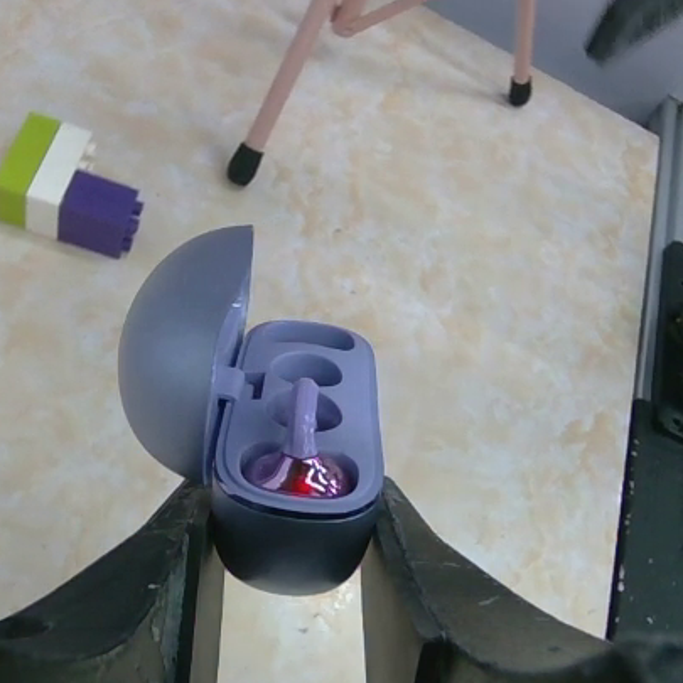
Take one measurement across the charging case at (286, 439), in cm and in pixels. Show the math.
Physical size ≈ 5.8 cm
Edge pixels: (163, 260), (363, 550)
Apparent size = √((363 − 163)² + (550 − 260)²) = 352 px
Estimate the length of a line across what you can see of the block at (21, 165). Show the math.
Physical size ≈ 7.0 cm
Edge pixels: (1, 222), (39, 115)
Apparent size = √((39 − 1)² + (222 − 115)²) = 114 px
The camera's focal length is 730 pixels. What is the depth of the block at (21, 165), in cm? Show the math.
Distance = focal length × physical size / apparent size = 730 × 7.0 / 114 = 44.8 cm
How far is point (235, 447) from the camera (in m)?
0.112
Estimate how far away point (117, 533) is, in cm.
37.5
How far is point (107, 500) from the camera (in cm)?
38.1
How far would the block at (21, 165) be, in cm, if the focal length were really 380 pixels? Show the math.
Distance = focal length × physical size / apparent size = 380 × 7.0 / 114 = 23.3 cm
